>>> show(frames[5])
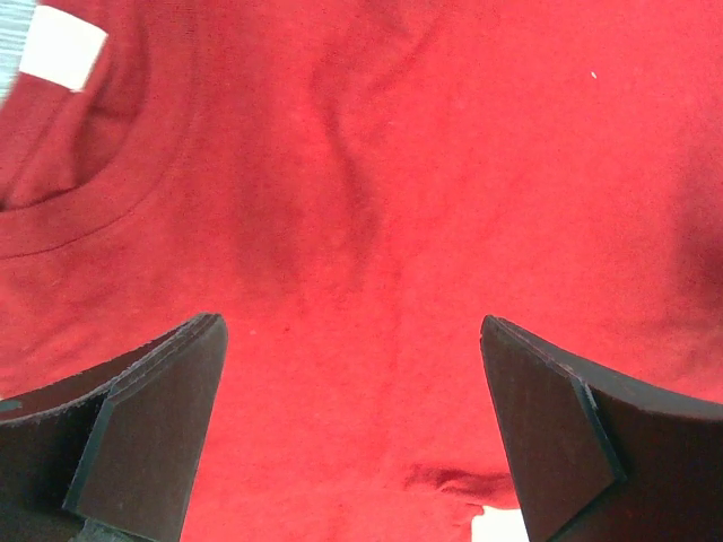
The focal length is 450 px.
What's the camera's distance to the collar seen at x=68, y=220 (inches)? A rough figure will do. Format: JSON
{"result_in": 7}
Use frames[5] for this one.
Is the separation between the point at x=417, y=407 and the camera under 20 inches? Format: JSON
{"result": true}
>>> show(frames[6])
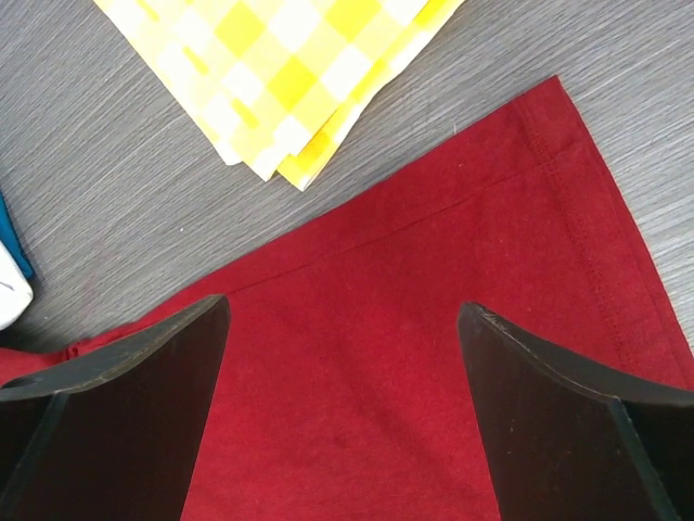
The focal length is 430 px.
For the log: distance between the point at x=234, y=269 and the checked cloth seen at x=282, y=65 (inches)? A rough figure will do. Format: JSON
{"result_in": 5}
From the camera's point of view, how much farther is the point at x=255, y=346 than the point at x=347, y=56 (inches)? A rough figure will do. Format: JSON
{"result_in": 2}
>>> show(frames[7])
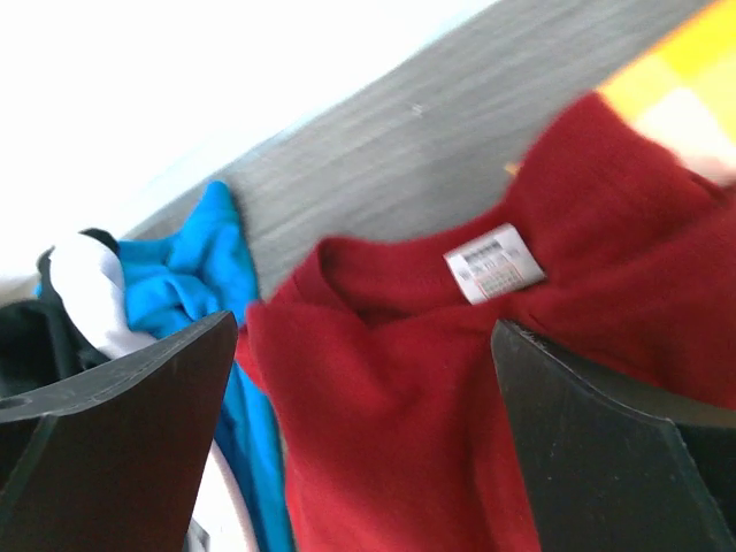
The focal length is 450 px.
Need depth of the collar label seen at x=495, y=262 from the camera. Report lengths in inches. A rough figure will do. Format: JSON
{"result_in": 5}
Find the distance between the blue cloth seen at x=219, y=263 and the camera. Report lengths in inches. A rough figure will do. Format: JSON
{"result_in": 8}
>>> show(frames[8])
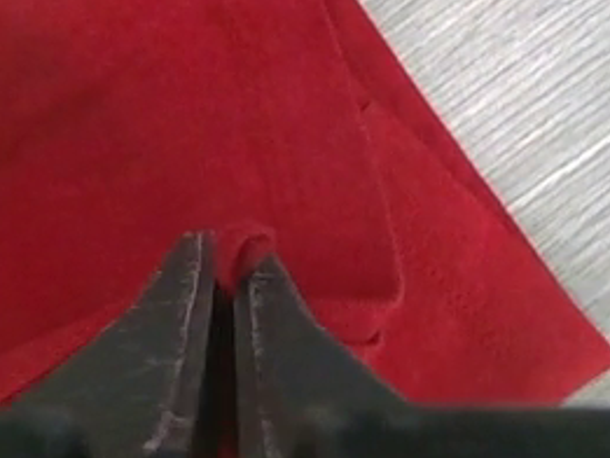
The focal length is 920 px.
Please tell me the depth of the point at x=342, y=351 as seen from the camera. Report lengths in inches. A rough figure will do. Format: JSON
{"result_in": 4}
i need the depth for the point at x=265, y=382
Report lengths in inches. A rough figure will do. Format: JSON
{"result_in": 3}
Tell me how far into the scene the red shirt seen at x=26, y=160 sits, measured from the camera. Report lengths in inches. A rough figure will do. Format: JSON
{"result_in": 9}
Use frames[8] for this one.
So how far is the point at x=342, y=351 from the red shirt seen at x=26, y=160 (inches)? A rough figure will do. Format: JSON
{"result_in": 6}
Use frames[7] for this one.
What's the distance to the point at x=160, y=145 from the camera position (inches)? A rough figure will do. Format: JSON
{"result_in": 9}
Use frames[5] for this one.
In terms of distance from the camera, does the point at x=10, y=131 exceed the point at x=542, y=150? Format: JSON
{"result": false}
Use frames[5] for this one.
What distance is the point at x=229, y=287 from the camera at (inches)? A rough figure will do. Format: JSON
{"result_in": 8}
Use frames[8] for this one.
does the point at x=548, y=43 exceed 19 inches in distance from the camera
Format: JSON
{"result": false}
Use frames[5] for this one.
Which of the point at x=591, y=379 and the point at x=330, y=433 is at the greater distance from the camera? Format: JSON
{"result": "point at x=330, y=433"}
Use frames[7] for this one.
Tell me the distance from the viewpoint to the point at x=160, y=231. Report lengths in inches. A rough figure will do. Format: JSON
{"result_in": 10}
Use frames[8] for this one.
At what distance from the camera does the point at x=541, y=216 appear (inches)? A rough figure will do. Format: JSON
{"result_in": 10}
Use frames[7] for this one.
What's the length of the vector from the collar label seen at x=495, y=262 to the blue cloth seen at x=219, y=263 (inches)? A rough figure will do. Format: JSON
{"result_in": 5}
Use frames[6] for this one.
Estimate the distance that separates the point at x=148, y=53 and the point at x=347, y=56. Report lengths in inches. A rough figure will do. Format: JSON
{"result_in": 6}
